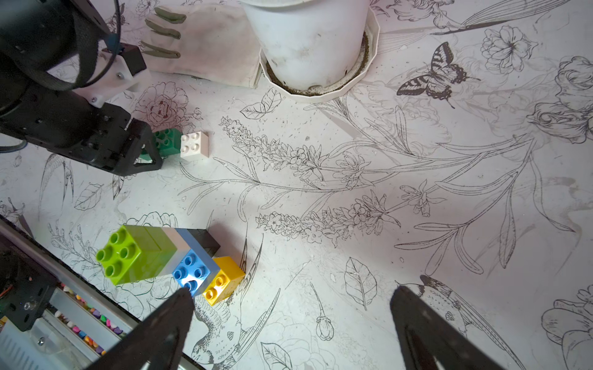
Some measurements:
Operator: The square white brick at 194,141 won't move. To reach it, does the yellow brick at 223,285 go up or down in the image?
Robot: Up.
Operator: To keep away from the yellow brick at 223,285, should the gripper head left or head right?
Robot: Right.
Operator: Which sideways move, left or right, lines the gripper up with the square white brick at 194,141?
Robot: Left.
